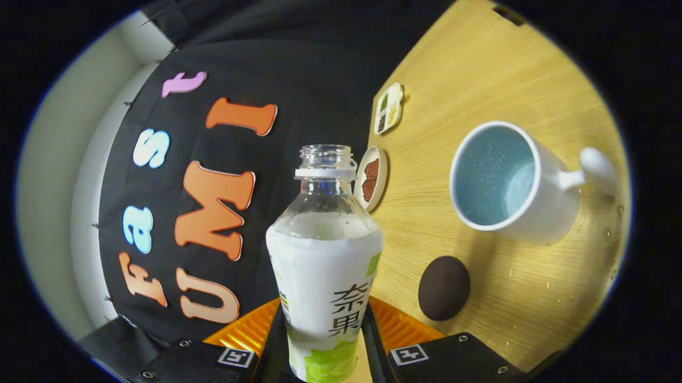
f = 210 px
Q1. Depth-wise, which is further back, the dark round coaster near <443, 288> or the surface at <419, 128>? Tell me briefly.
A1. The surface at <419, 128>, I'd say.

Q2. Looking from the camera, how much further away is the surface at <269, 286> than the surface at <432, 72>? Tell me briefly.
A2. 10.0 in more distance.

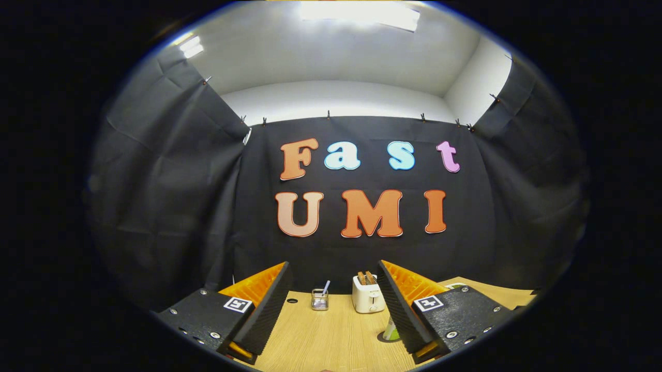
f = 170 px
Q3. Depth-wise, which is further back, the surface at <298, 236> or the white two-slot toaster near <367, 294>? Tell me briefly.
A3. The surface at <298, 236>, I'd say.

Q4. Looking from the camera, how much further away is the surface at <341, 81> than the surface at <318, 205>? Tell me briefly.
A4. 53.5 in more distance.

